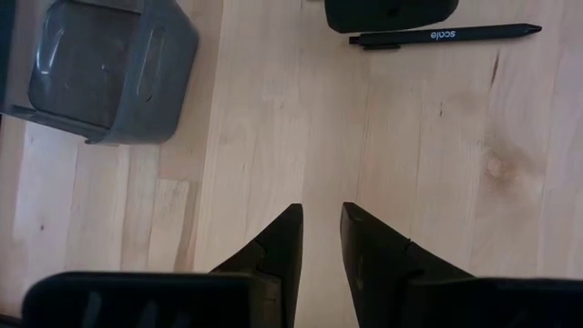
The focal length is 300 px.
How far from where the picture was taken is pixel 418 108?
0.241 metres

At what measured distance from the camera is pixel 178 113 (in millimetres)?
273

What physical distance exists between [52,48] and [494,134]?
426mm

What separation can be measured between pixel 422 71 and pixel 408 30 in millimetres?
36

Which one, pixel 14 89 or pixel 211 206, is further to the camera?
pixel 14 89

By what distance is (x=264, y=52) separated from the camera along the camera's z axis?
26.5 cm

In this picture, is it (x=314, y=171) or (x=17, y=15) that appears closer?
(x=314, y=171)

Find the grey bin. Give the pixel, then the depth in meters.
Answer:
[104,74], 0.292 meters

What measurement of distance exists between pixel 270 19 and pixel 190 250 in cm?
22.3

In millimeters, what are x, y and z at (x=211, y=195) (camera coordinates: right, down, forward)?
(-75, 26, 271)

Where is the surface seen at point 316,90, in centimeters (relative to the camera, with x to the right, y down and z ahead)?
(2.0, -6.6, 25.6)

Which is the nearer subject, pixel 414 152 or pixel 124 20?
pixel 414 152

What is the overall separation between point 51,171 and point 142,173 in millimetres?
106

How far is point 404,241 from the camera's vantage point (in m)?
0.073

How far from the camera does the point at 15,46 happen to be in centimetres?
31.1

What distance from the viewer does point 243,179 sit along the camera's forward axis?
0.266 m

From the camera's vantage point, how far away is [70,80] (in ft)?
0.977

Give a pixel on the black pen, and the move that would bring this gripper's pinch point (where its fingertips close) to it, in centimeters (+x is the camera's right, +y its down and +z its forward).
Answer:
(444, 35), offset (11.0, -12.3, 12.2)

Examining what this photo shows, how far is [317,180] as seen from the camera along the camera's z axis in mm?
254
